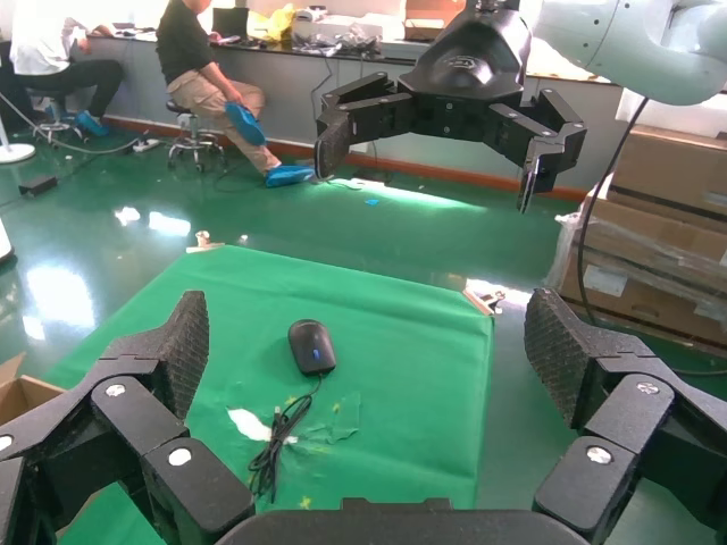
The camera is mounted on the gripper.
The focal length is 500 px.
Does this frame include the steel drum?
no
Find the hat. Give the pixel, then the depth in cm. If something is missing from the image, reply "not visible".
not visible
Is point (308, 338) in excess of 30 cm from the lens?
yes
At which pixel can you see the mouse, and how far away, in cm? If something is missing from the image, reply "not visible".
(312, 346), 74.4 cm
